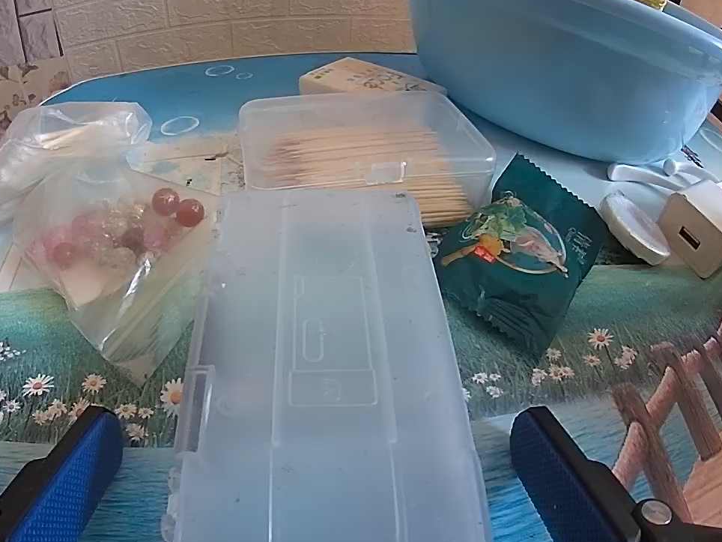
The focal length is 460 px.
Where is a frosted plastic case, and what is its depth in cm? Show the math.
Pixel: (323, 416)
Edge pixels: (182, 401), (465, 403)
Apparent span = sqrt((465 - 182)**2 + (403 - 401)**2) = 283 px
True span ~ 5.7 cm
Distance = focal length * true span / apparent span = 460 * 5.7 / 283 = 9.3 cm
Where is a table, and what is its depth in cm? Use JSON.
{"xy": [686, 378], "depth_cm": 12.0}
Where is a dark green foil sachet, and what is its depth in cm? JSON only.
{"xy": [524, 258], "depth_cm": 14.3}
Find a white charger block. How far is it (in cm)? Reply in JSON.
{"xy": [705, 223], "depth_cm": 14.5}
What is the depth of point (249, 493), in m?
0.075
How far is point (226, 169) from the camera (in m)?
0.197
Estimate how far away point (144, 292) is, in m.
0.136
